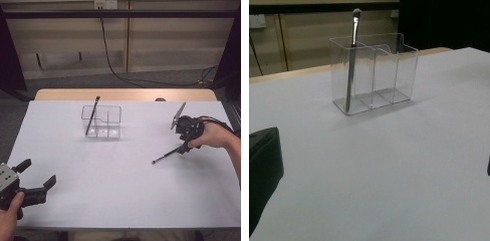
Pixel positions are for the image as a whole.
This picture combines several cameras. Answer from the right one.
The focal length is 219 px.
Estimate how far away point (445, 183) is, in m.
0.225
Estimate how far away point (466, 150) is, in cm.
27.2
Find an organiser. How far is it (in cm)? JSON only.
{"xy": [375, 70], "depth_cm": 30.8}
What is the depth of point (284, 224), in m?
0.182
